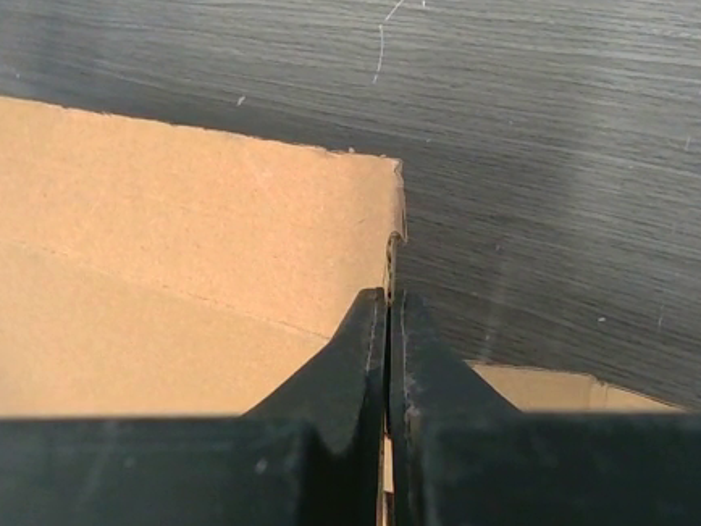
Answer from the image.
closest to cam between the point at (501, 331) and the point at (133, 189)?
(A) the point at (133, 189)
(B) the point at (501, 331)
A

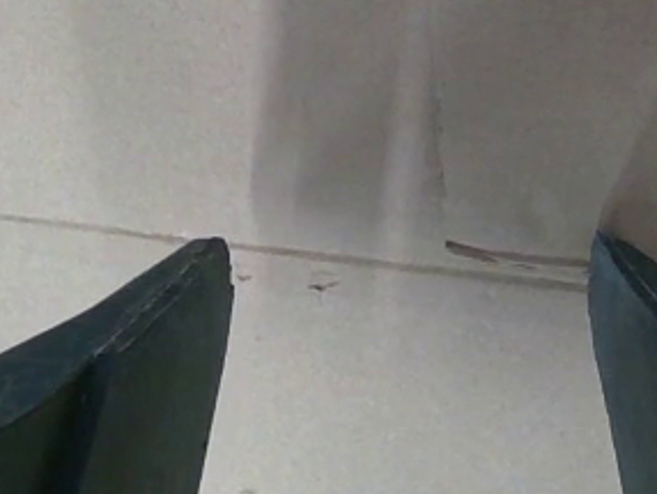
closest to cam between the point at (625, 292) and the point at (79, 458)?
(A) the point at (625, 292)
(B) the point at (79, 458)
B

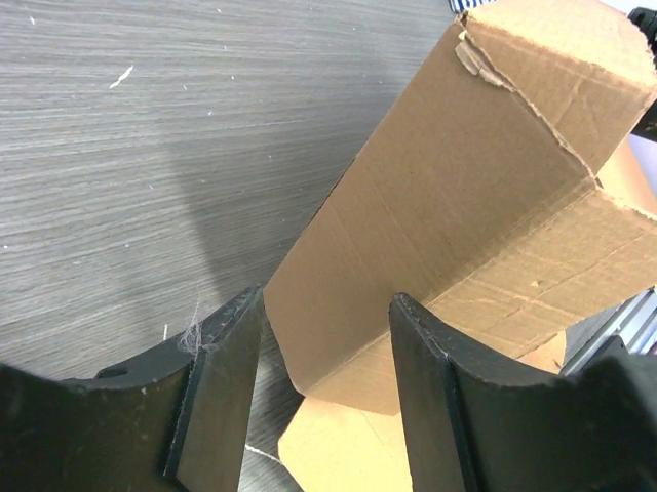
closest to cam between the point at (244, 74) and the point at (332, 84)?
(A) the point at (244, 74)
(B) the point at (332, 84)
A

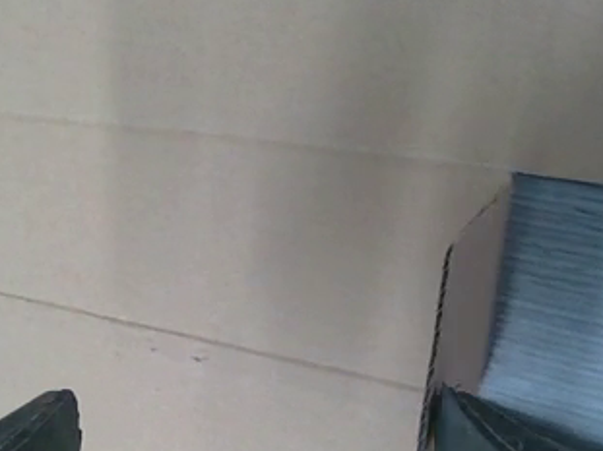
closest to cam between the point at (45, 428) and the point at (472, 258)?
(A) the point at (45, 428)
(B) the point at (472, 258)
A

